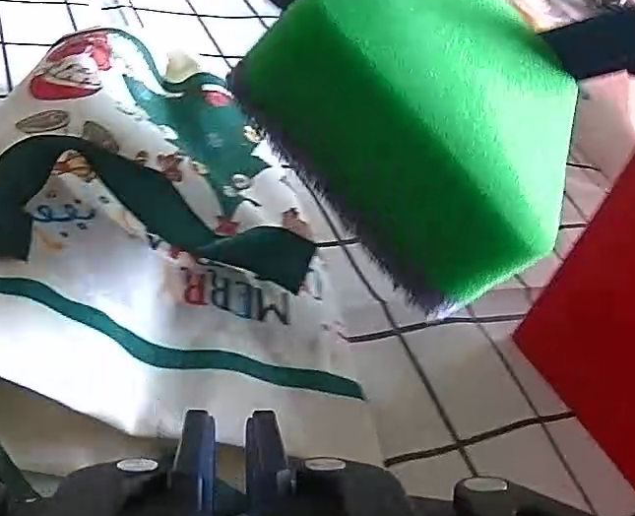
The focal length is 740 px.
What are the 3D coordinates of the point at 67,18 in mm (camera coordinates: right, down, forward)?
(-123, -121, 342)

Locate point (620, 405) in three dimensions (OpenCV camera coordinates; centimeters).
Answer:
(10.9, 5.2, 24.3)

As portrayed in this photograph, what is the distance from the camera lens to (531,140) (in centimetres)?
15.6

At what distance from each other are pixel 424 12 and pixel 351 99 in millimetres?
38

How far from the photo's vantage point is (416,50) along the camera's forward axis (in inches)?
5.59

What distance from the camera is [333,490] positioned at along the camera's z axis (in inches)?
3.82

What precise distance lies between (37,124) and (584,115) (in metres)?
0.330

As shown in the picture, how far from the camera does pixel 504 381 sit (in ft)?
0.839

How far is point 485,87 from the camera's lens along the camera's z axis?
15.5 cm

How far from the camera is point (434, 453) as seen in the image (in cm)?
22.1

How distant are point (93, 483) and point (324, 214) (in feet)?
0.680

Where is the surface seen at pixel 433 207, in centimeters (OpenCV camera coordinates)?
(2.2, -0.9, 13.7)

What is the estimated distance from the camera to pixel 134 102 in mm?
225

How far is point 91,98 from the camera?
0.682ft

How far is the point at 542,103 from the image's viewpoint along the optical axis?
175 millimetres

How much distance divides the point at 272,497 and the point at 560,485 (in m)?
0.161

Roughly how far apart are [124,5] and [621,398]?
0.308 m
